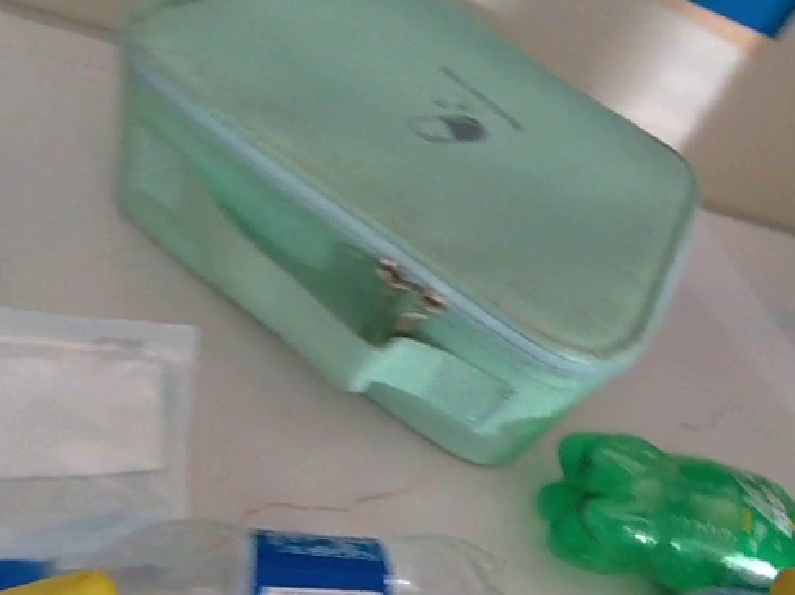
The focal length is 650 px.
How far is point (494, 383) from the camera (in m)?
0.26
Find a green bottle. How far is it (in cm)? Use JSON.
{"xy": [676, 522], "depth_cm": 26.1}
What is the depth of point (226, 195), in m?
0.26
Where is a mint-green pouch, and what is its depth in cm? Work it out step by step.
Location: (398, 236)
Endpoints: (134, 11), (637, 359)
Size in the image = √((637 - 134)² + (359 - 11)²) = 612 px
True size ≈ 24.3 cm
Depth = focal length · true size / size in the image = 650 · 24.3 / 612 = 25.8 cm
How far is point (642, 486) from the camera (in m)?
0.26
